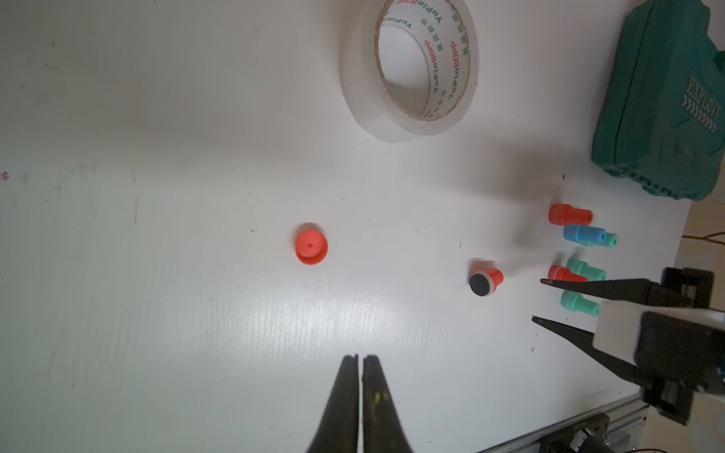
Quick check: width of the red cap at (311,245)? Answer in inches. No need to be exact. Somewhere near 1 inch.
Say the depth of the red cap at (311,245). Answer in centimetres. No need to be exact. Maybe 21 centimetres.
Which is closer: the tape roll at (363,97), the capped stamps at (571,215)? Going with the tape roll.
